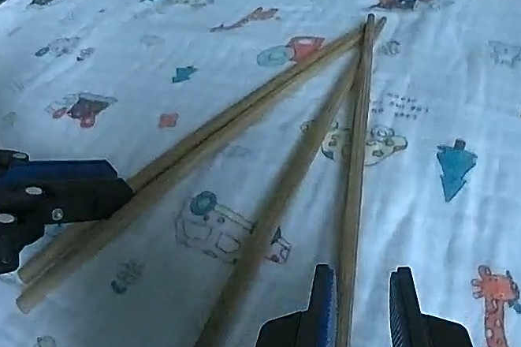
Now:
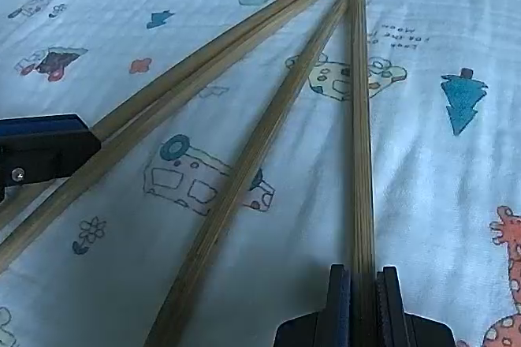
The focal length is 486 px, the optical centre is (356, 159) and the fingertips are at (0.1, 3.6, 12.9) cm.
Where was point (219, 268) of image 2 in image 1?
[244, 312]
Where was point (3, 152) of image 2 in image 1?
[44, 193]
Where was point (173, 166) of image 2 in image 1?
[202, 220]
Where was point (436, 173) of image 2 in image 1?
[427, 236]
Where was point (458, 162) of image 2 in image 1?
[447, 226]
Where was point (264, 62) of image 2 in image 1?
[281, 125]
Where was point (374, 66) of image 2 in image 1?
[379, 135]
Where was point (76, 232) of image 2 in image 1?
[115, 272]
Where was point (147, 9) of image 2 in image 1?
[172, 63]
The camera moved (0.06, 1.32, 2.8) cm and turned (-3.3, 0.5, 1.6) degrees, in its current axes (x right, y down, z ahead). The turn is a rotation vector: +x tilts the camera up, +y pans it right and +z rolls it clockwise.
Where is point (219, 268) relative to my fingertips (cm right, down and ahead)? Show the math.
Same point in image 1: (244, 312)
Lens distortion: small
Without the rotation = (244, 312) rotated by (3.3, -0.5, -1.6) degrees = (245, 285)
Parallax in x = 245 - 219 = 26 px
Pixels from centre = 245 - 356 = -111 px
Depth = (focal length × move right - pixels from centre × move ahead) / parallax = (486 × 0.06 - (-111) × 2.8) / 26 = (29.16 - (-310.8)) / 26 = 339.96 / 26 = 13.1 cm
Right of the camera ≈ -3.9 cm
Down from the camera ≈ 3.1 cm
From the fingertips = (right, down, depth) - fingertips = (-3.9, 3.1, 13.1) - (0.1, 3.6, 12.9) = (-4.0, -0.5, 0.2) cm
Is that point where the fingertips would close? maybe
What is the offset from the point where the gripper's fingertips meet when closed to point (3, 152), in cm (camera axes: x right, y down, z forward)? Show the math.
Same point in image 1: (44, 193)
Lens distortion: too large to triangulate
Estimated depth ≈ 13.6 cm
Right of the camera ≈ -12.2 cm
Down from the camera ≈ -0.2 cm
From the fingertips = (right, down, depth) - fingertips = (-12.2, -0.2, 13.6) - (0.1, 3.6, 12.9) = (-12.3, -3.8, 0.7) cm
Is that point where the fingertips would close? no
